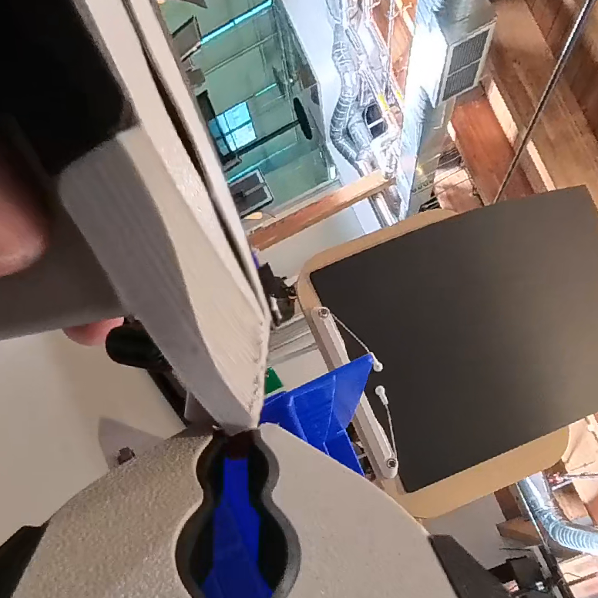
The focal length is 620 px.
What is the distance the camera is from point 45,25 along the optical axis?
8.7cm

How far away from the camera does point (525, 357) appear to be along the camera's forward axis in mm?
787

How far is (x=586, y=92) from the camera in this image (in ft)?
16.621

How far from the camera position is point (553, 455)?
0.738m

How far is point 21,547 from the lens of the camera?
81mm

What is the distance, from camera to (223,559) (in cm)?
30.3
